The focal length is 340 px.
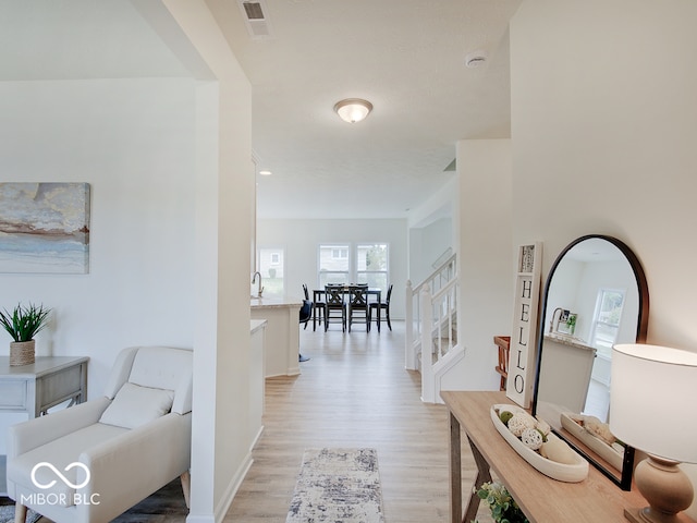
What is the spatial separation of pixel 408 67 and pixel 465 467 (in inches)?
103

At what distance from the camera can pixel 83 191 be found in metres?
2.26

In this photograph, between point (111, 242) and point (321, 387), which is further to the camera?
point (321, 387)

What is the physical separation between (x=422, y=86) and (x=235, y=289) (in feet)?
5.91

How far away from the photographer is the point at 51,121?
7.54 ft

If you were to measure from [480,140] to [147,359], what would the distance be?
10.8ft

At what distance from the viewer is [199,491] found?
1698 millimetres

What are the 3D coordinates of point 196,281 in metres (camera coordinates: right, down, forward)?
(-0.77, 0.10, 1.72)

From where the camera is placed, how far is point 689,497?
28.3 inches

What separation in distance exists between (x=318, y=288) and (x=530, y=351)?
7.54 meters

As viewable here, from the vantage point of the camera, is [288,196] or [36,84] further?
[288,196]

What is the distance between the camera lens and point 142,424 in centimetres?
180

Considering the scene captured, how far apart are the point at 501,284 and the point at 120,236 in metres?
3.18

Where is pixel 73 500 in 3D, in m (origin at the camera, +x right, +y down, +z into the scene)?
(-1.13, 0.98, 1.39)

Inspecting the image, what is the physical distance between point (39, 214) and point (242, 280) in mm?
1444

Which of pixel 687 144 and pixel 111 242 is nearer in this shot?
pixel 687 144

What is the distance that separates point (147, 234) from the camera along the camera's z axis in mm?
2262

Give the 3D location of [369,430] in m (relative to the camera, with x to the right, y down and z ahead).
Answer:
(0.17, 1.38, 2.77)

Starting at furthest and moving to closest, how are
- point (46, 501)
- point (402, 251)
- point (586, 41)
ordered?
point (402, 251) > point (46, 501) > point (586, 41)

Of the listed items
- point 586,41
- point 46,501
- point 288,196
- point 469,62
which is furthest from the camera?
point 288,196

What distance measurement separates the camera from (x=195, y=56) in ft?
5.05

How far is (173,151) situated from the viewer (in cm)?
226

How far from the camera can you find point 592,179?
1116mm
